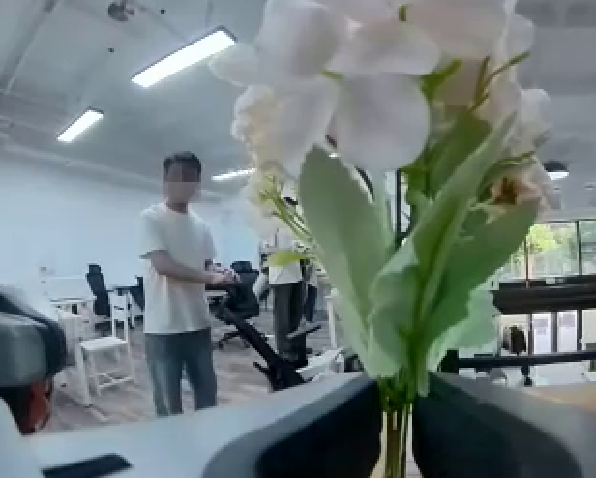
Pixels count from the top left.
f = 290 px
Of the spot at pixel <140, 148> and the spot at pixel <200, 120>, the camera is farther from the spot at pixel <140, 148>.
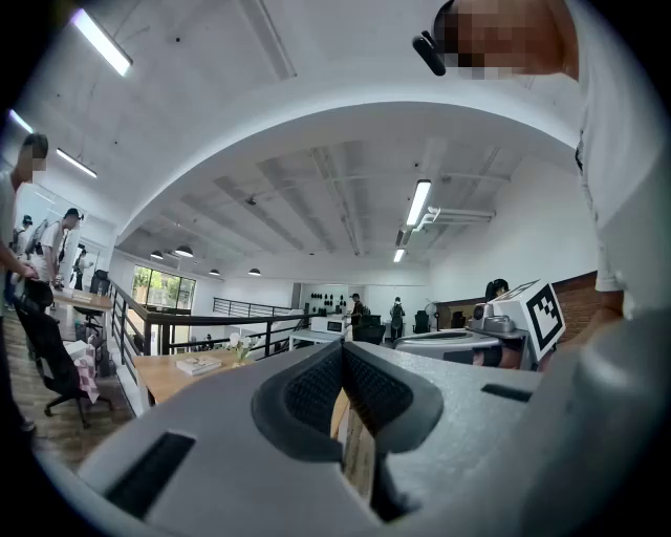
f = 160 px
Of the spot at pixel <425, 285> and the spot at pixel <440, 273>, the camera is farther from the spot at pixel <425, 285>.
